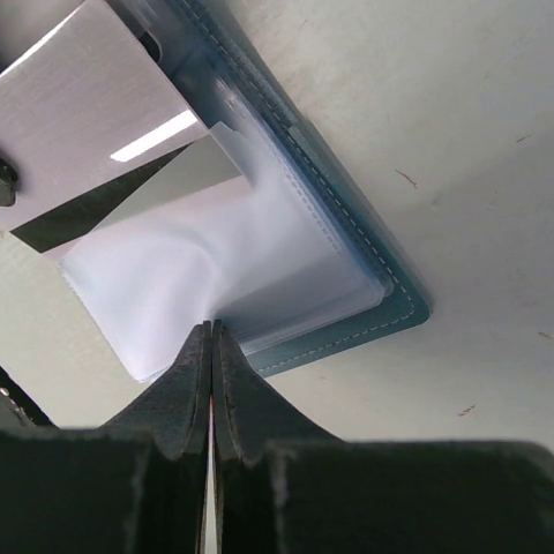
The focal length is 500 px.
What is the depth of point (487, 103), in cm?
9.3
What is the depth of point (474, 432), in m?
0.139
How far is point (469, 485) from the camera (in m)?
0.031
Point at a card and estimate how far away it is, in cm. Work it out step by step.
Pixel: (69, 110)
Edge pixels: (35, 43), (104, 184)
Size in the image = sqrt((104 - 35)^2 + (184 - 43)^2) = 157 px
Real size: about 3.7 cm
Distance = focal length * real size / size in the image = 500 * 3.7 / 157 = 11.8 cm
